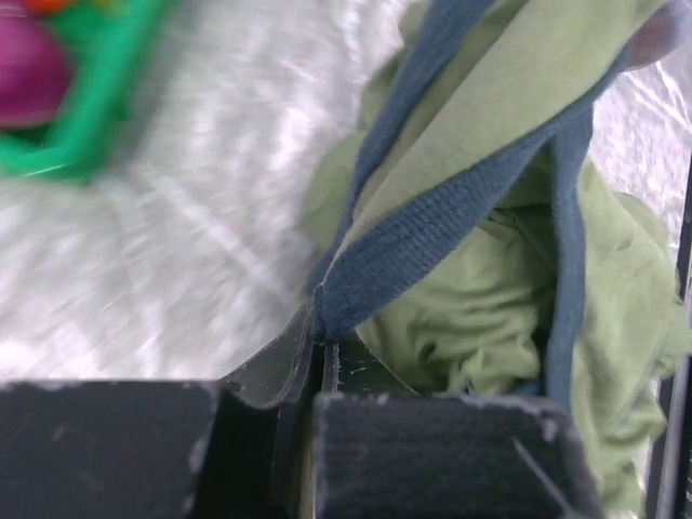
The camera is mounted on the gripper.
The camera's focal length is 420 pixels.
### To get the garment at (487, 264) more centred, should the arm rotate the camera a bit right?
1. yes
2. no
1

### Reading the photo right to left like a line of Arabic text, do you come to the green crate at (106, 42) before or after the photo's centre?
1. after
2. before
1

### If you read the photo like a line of Hebrew text, does the green crate at (106, 42) come before or after the middle?
1. after
2. before
1

### To tow the garment at (487, 264) further from the centre of the photo, which side of it should the rope be tied to, left or right?
1. right
2. left
1

